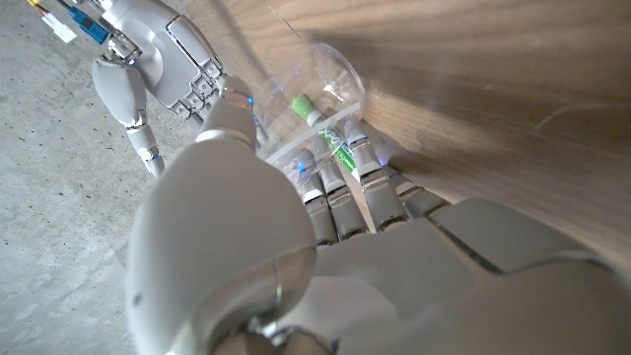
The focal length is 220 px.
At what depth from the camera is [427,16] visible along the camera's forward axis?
7.5cm

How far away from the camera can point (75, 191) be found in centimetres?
63.5

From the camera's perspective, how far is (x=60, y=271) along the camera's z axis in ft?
2.319

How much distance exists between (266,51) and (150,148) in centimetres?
17.2

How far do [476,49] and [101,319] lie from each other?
1275mm

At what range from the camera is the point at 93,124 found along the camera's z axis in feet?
1.931

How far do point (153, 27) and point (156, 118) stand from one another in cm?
50.0

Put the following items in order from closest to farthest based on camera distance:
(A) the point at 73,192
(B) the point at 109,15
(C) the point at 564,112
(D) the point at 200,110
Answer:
(C) the point at 564,112 < (B) the point at 109,15 < (D) the point at 200,110 < (A) the point at 73,192

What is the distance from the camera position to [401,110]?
12.2cm

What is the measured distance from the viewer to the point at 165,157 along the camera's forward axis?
0.699 m

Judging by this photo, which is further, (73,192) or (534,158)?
(73,192)

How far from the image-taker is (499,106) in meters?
0.076

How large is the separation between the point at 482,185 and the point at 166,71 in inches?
12.29

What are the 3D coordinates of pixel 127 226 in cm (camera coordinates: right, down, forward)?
(-62.0, 13.3, 74.4)

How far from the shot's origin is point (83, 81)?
54.4cm

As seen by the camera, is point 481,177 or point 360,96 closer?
point 481,177

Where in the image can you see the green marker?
(330,133)

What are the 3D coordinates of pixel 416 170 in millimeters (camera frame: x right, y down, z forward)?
(73, -9, 152)
